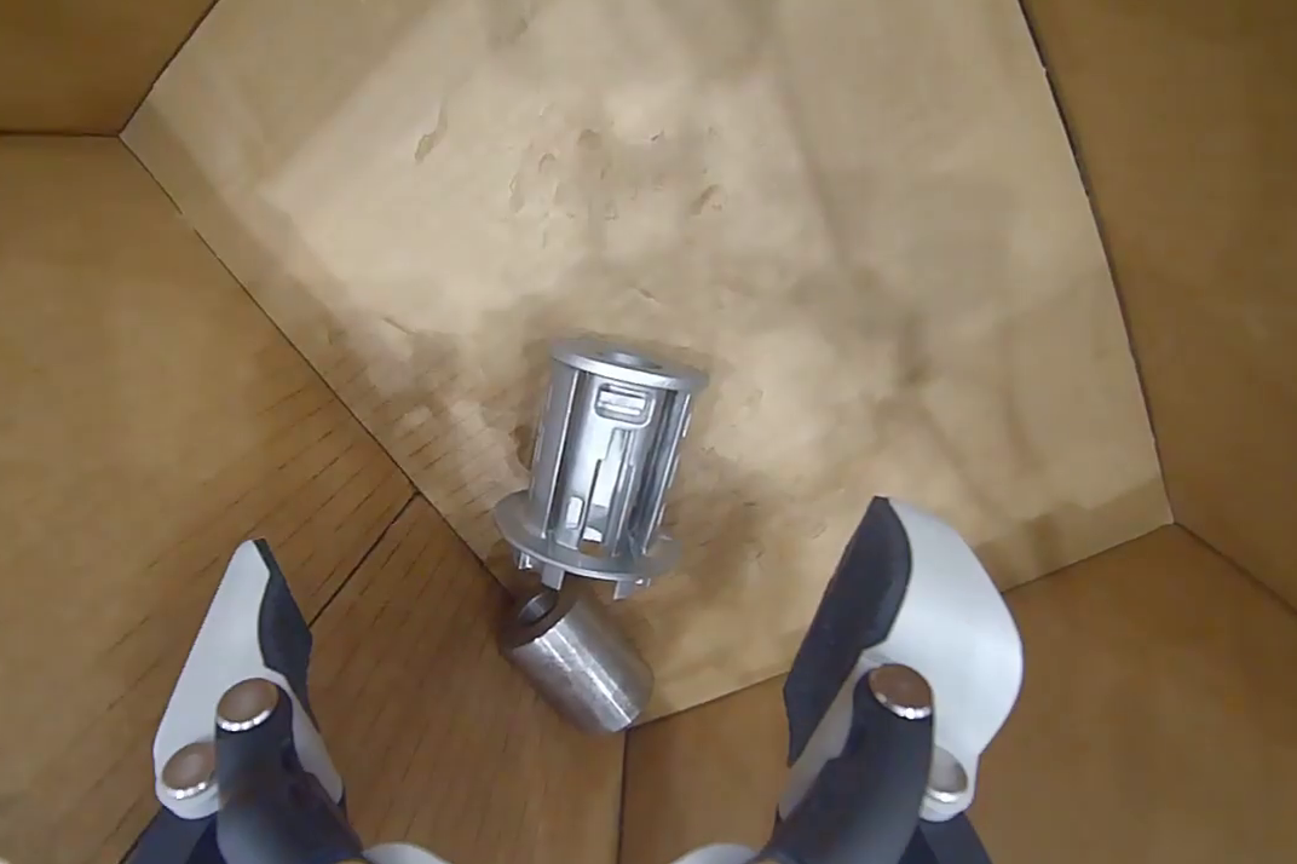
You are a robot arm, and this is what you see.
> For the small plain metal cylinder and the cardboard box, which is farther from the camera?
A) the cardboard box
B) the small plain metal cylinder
B) the small plain metal cylinder
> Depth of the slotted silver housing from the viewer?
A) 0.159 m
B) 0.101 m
A) 0.159 m
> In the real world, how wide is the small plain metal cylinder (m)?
0.032 m.
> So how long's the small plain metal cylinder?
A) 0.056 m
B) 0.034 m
A) 0.056 m
